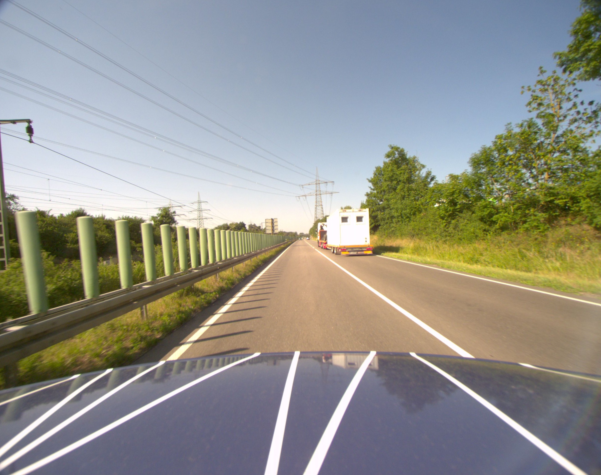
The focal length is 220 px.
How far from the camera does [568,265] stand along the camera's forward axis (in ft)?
26.6

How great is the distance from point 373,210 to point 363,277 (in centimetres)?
785

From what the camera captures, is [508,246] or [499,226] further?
[499,226]

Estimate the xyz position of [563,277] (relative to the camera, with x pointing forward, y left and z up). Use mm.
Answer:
(7425, -8553, -1303)

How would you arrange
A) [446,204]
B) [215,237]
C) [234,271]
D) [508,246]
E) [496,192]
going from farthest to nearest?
1. [446,204]
2. [496,192]
3. [508,246]
4. [234,271]
5. [215,237]

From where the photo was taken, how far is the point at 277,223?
39.6 m

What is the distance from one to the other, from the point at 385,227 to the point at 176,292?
84.4ft

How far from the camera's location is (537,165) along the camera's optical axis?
33.6ft

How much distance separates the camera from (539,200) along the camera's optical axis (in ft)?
33.0

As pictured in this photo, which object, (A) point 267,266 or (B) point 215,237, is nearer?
(B) point 215,237

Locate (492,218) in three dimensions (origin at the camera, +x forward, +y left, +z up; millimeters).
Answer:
(13406, -11300, 1105)

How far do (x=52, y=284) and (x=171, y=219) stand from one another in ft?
193

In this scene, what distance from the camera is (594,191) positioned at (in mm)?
8658

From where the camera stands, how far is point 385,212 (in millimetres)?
29246

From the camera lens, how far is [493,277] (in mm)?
7942

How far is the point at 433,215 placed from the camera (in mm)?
18520

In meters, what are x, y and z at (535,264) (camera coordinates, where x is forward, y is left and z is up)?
(9.11, -9.41, -1.08)

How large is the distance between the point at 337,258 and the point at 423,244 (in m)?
7.66

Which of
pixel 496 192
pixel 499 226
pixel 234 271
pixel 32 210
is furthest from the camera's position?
pixel 32 210

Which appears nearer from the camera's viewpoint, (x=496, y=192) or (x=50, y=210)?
(x=496, y=192)

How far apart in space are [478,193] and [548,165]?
3.31 metres

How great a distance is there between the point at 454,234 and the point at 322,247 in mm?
16595

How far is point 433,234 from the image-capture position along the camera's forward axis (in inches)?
686
